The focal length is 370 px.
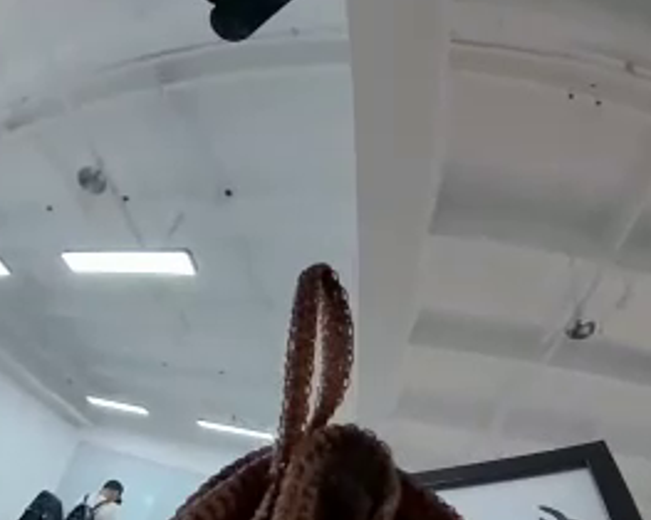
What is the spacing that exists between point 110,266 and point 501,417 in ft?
16.982

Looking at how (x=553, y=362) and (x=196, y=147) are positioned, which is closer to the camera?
(x=196, y=147)

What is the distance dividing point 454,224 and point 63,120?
3128 mm

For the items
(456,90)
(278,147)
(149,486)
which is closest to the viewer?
(456,90)

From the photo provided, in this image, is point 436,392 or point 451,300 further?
point 436,392

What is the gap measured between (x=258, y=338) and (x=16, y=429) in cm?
567.1

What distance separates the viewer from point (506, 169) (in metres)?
2.594

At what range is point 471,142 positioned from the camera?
2529 millimetres

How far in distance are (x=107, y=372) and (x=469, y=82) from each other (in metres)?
6.058

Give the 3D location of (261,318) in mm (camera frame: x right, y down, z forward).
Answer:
(-710, 623, 4127)

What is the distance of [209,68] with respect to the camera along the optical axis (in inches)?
96.18

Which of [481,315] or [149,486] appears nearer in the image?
[481,315]

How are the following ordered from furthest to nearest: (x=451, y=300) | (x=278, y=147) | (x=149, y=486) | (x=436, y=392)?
(x=149, y=486)
(x=436, y=392)
(x=451, y=300)
(x=278, y=147)

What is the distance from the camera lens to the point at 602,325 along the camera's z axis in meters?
3.309

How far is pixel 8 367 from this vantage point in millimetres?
5349

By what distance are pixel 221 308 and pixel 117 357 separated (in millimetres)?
2347

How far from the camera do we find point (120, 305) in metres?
4.243

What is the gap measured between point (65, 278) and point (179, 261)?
5.523 feet

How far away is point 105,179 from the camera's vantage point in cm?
311.7

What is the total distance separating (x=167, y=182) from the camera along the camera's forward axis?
311.0 centimetres

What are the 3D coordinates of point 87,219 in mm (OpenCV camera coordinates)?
(-2282, -536, 3420)

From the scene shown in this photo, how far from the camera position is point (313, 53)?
2349 mm

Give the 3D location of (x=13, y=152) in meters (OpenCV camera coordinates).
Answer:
(-2.684, -1.186, 2.885)
